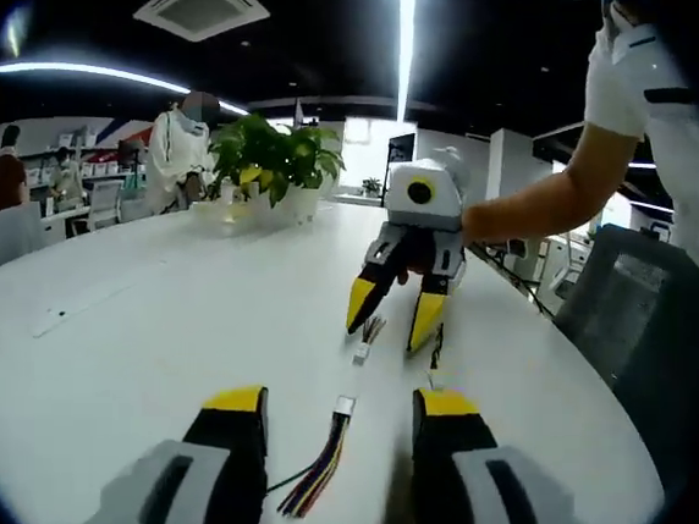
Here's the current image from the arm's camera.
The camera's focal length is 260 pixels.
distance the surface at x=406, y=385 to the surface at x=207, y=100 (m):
1.75
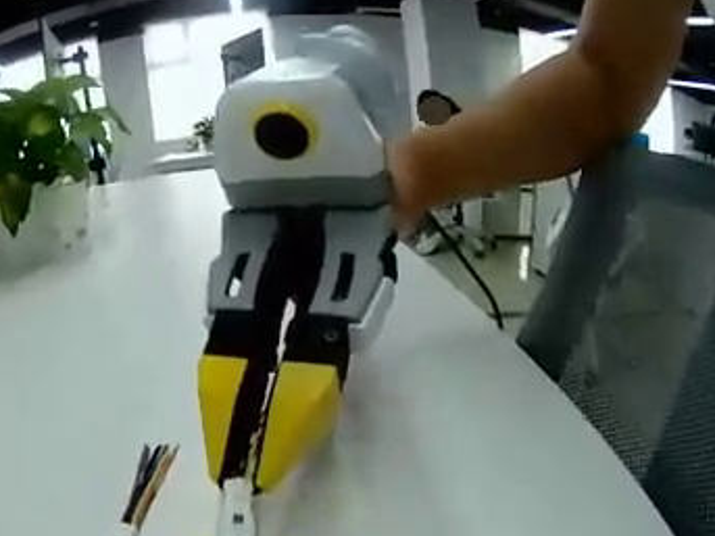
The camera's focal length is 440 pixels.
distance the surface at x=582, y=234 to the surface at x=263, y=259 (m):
0.23
